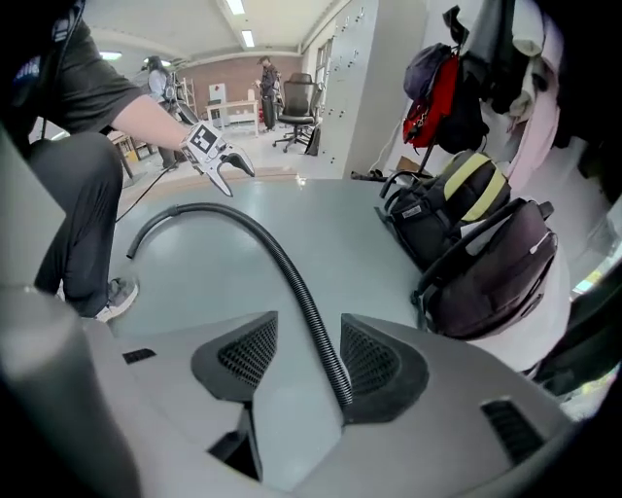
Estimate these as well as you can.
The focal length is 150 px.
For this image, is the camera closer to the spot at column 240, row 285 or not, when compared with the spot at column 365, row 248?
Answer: yep
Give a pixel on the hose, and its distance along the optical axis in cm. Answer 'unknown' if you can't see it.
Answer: column 306, row 302, 35 centimeters
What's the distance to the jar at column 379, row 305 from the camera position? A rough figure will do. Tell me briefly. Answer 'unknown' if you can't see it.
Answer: unknown
